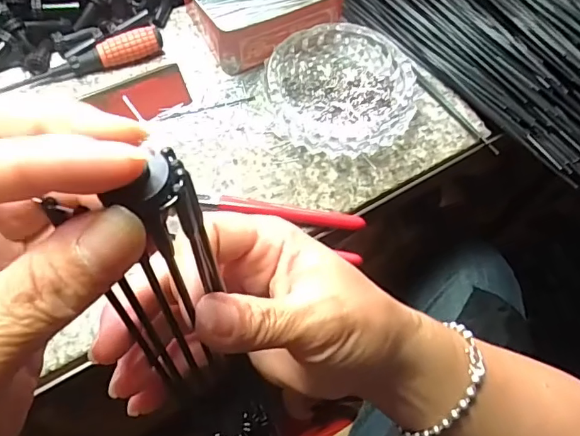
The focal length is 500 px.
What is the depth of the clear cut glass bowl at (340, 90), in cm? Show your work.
Opposite edges: (265, 83), (416, 83)
Actual span ~ 12.5 cm
Span in pixels = 416 - 265 = 151 px
Depth = focal length * actual span / span in pixels = 500 * 12.5 / 151 = 41.4 cm
